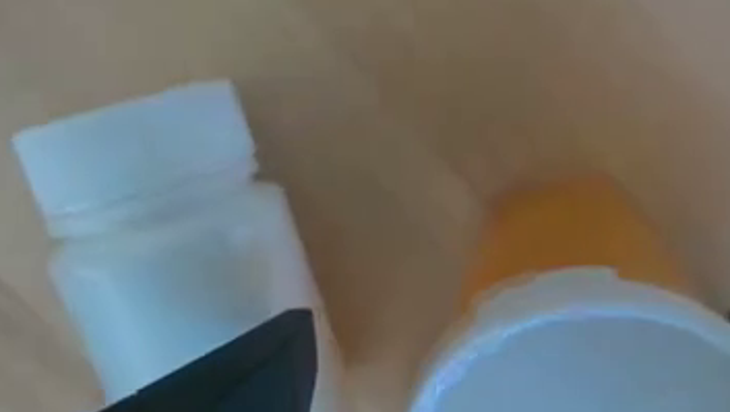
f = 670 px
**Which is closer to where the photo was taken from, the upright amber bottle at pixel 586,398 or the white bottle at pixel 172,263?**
the upright amber bottle

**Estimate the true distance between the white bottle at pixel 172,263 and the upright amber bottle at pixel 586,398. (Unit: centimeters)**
6.8 cm

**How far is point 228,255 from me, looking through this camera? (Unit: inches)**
4.5 in

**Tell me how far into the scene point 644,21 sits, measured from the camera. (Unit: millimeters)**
114 mm

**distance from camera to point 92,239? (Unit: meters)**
0.112 m

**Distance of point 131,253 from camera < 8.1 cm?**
no

